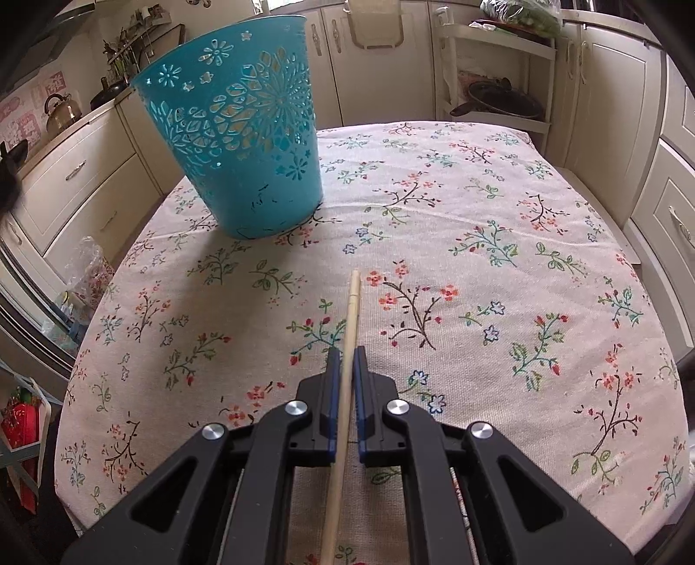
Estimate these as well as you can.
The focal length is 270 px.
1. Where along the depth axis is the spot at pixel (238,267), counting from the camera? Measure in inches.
7.2
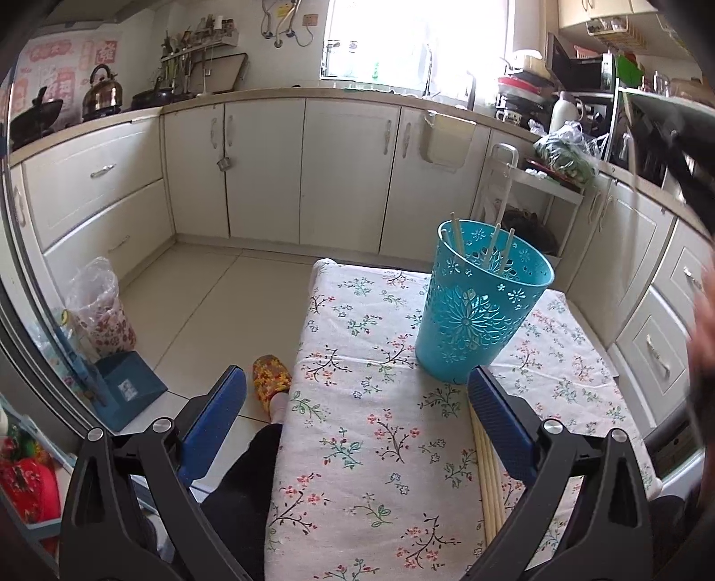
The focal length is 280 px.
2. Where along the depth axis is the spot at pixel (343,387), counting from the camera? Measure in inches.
11.0
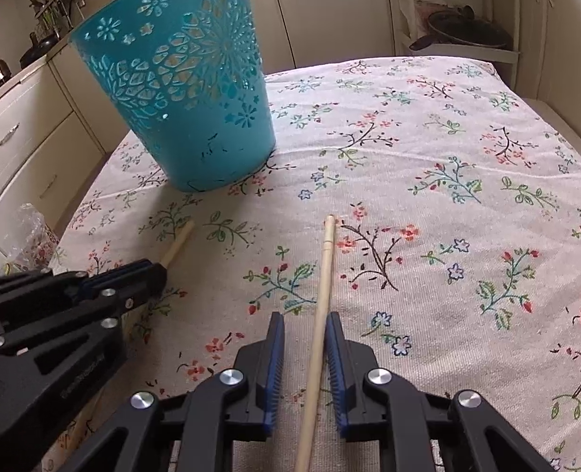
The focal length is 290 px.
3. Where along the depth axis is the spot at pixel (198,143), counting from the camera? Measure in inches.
7.2
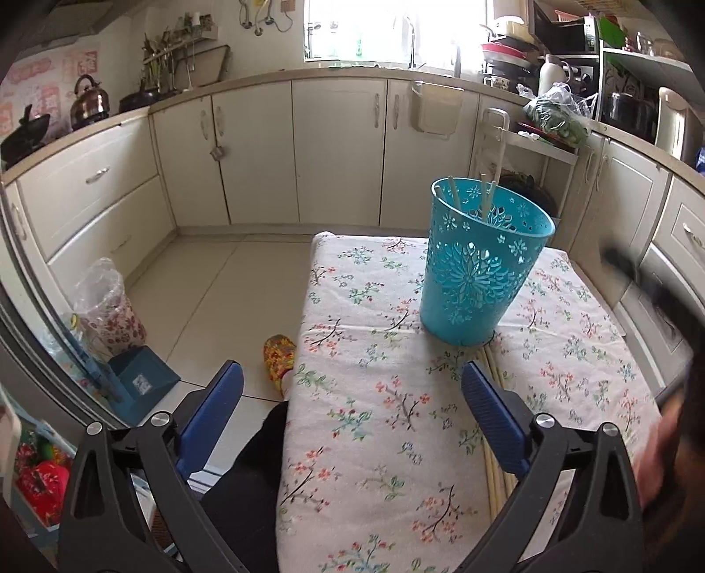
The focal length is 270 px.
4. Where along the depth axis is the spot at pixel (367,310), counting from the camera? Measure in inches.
13.0
